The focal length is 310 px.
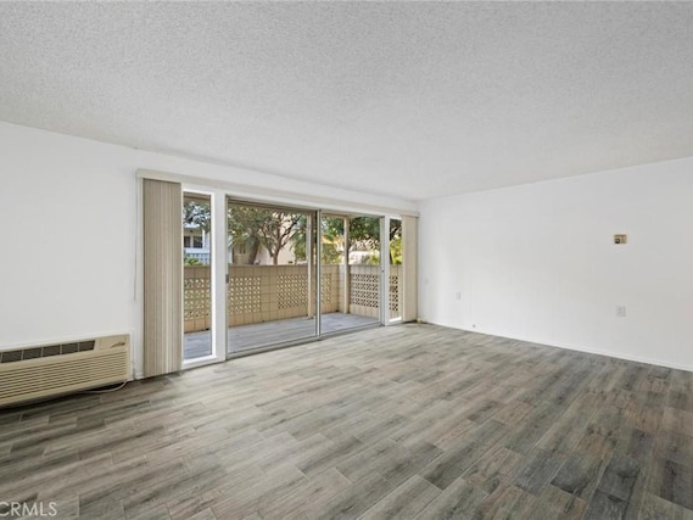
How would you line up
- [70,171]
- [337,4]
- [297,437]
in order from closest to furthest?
[337,4] → [297,437] → [70,171]

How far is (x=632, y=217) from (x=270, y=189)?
447 centimetres

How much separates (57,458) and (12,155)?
7.94 feet

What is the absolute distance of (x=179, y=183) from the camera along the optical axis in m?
3.34

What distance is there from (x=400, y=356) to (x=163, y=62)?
3649 mm

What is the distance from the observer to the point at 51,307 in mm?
2690

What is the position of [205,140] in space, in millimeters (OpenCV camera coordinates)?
(-1349, -1135, 2938)

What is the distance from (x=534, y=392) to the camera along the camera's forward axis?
293 cm

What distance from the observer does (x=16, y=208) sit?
2.53 m

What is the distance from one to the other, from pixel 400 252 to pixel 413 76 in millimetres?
4493

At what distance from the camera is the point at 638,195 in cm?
390

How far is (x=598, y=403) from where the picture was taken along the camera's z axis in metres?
2.74

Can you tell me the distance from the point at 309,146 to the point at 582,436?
3.21m

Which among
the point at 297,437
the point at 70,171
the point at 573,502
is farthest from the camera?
the point at 70,171

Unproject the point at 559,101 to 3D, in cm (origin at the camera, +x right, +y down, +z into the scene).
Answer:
(150, -112, 228)

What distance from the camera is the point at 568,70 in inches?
74.7

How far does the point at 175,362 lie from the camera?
3.30 m

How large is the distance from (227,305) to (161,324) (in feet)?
2.47

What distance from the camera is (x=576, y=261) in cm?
433

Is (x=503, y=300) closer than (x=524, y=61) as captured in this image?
No

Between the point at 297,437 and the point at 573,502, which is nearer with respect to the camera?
the point at 573,502

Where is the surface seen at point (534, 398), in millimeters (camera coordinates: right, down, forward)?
(1631, 1212, 2807)

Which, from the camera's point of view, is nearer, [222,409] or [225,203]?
[222,409]
